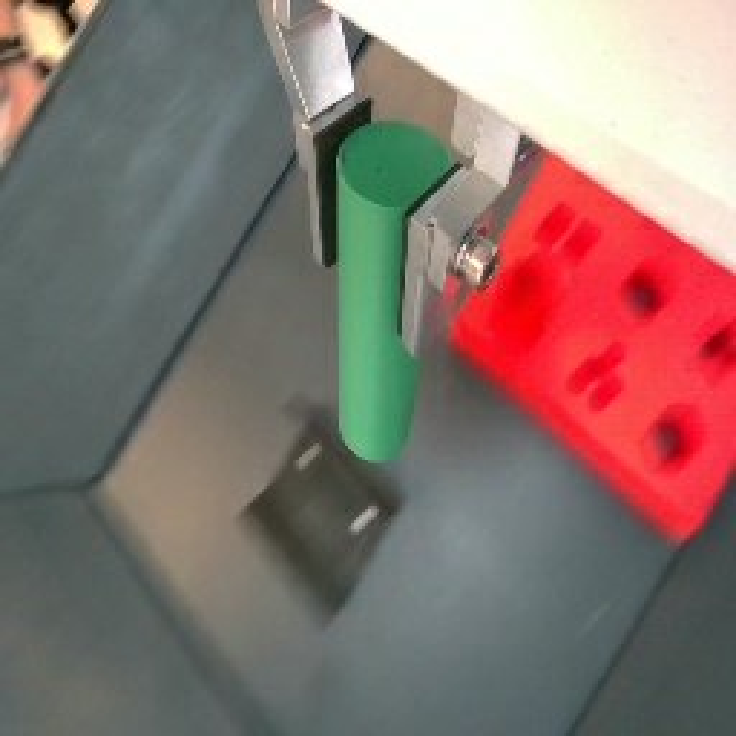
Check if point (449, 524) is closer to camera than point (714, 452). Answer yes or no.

No.

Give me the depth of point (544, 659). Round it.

Around 41 centimetres.

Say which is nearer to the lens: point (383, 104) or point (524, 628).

Point (524, 628), by the look of it.

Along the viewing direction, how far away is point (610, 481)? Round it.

The depth is 41 centimetres.

